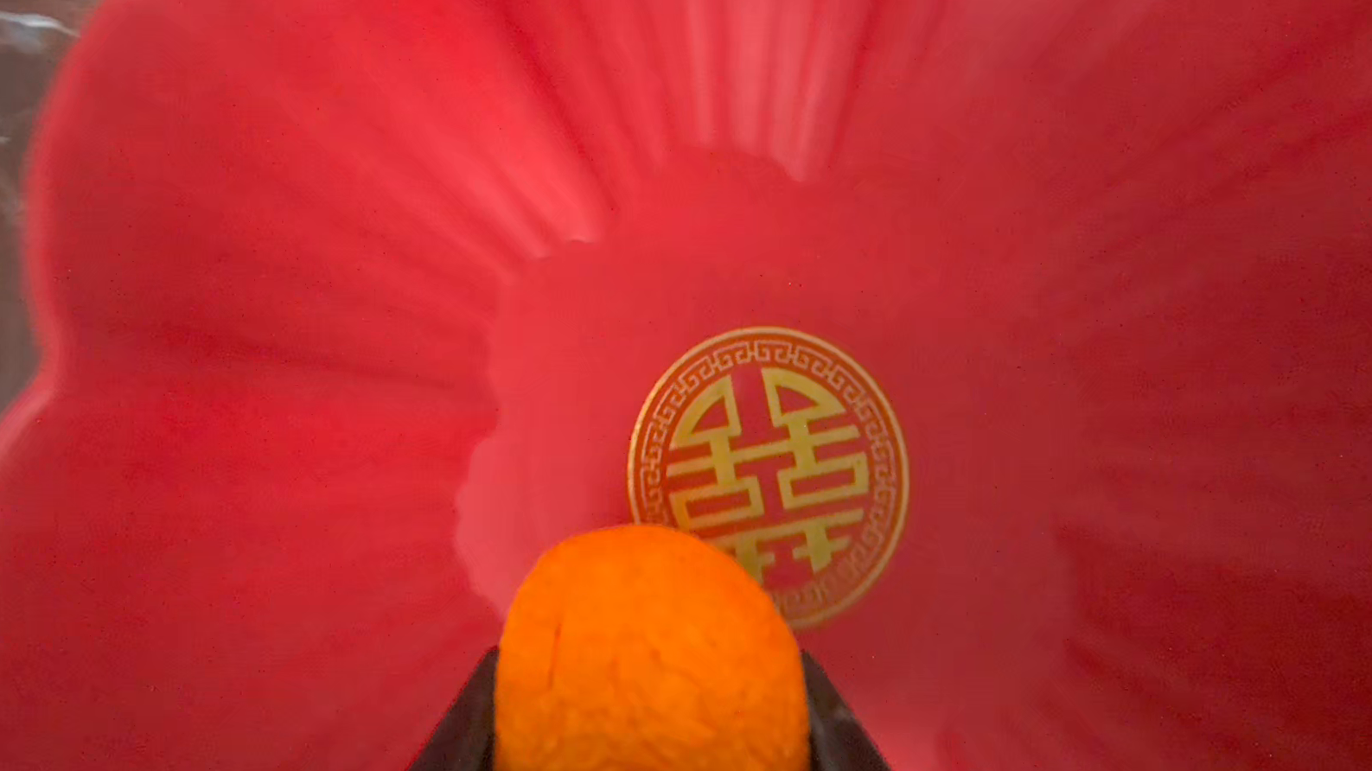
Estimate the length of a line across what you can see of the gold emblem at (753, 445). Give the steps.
True size ≈ 6.0 cm
Edge pixels: (657, 381), (898, 542)
Size in pixels = sqrt((898 - 657)^2 + (542 - 381)^2) = 290 px
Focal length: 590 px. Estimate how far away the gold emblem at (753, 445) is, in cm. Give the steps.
Depth = focal length * true size / size in pixels = 590 * 6.0 / 290 = 12.2 cm
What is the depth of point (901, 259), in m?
0.130
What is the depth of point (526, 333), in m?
0.131
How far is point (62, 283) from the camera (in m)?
0.087
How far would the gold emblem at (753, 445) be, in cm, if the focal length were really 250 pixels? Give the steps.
Depth = focal length * true size / size in pixels = 250 * 6.0 / 290 = 5.2 cm
